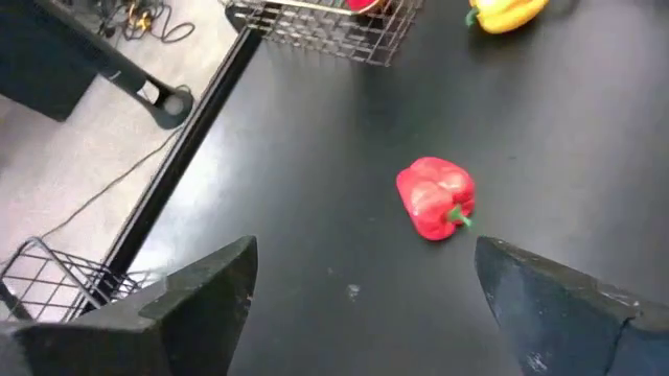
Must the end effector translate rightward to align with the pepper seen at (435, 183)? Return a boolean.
True
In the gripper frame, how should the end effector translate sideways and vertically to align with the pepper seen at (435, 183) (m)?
0.080 m right; 0.044 m down
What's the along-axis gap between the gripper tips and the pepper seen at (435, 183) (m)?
0.203 m
